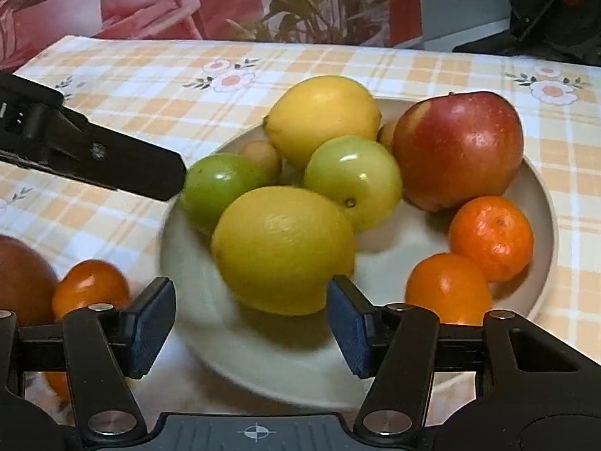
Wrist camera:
the large red apple at (458, 146) → the plate at (291, 361) length (inches): 4.7
the lemon at (280, 242) grasp width (inches): 2.3
camera range to the lemon at (280, 242) (inches): 7.1
